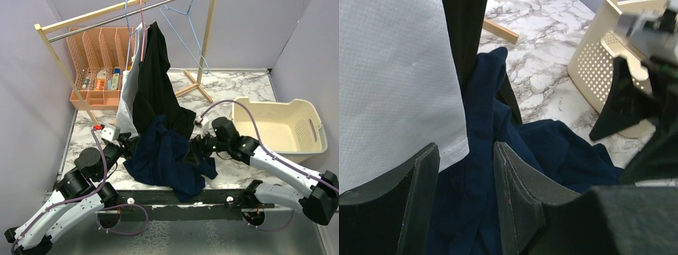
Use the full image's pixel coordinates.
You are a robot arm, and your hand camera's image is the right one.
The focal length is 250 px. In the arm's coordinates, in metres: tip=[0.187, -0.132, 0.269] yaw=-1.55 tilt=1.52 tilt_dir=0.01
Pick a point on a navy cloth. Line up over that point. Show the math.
Navy cloth: pixel (539, 144)
Spot straight below the gripper: (447, 217)
Offset right in the picture ≈ 0.136 m
Offset up in the picture ≈ 0.119 m
Picture right, in the arm's axes = (cos(yaw), sin(yaw)) = (cos(-1.55), sin(-1.55)) = (0.021, -1.000)
Picture up, in the arm's axes = (-sin(yaw), cos(yaw)) = (1.000, 0.021)
Move = offset right × picture right + offset up × picture up = 0.136 × (0.021, -1.000) + 0.119 × (1.000, 0.021) = (0.122, -0.134) m
New position = tip + move = (0.187, -0.132) + (0.122, -0.134) = (0.309, -0.266) m
Distance to move = √(0.122² + (-0.134)²) = 0.181 m
Lined up before moving (within 0.02 m)? 0.181 ≥ 0.02, so no
